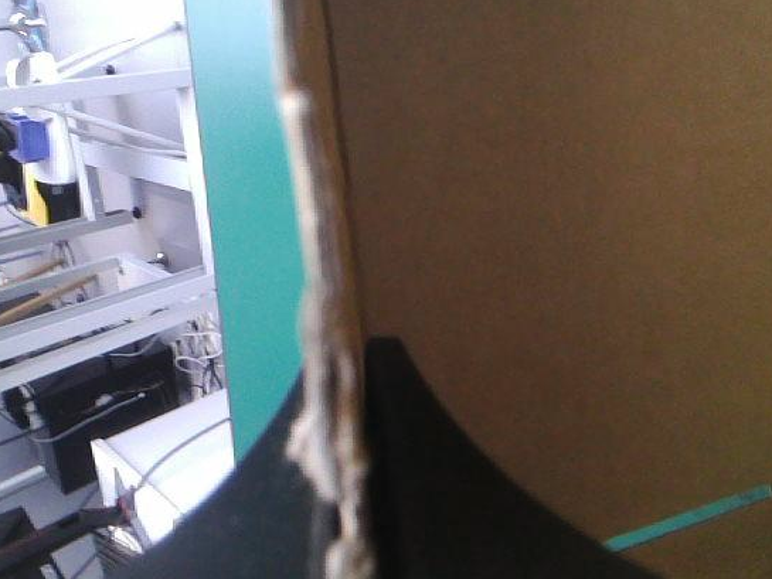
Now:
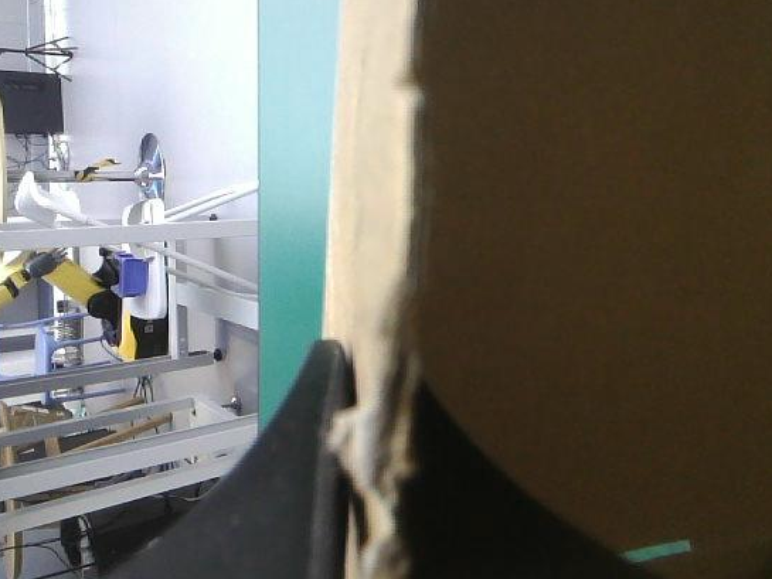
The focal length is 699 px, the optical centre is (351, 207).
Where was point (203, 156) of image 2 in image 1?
out of view
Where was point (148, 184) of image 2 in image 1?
[27, 33]
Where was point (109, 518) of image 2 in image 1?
[52, 382]
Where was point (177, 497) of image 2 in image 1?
[118, 355]
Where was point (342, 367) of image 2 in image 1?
on the gripper
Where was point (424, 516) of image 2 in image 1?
on the gripper
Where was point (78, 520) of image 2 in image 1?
[20, 388]
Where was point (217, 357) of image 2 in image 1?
[136, 215]
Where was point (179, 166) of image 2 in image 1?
[60, 10]
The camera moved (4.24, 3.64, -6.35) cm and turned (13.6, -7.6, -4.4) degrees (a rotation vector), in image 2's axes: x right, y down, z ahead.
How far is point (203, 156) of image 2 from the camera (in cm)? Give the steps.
In image 1: out of view, so can't triangulate
Depth by eye: about 355.8 cm
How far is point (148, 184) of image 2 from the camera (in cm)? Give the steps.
In image 1: (27, 33)
Lens distortion: small
Corrected for the turn = (27, 33) rotated by (-13.6, 7.6, 4.4) degrees = (149, 188)
Shift in y = 188 - 184 = 4 px, too small to triangulate
Depth by eye: about 422.6 cm
